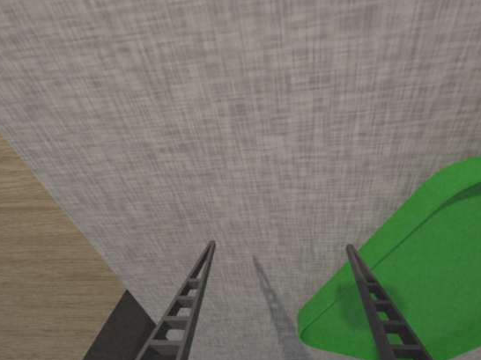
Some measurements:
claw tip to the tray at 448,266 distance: 0.17m
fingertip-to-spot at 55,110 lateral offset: 0.14m left
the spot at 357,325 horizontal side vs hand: right
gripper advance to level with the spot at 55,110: 0.05m
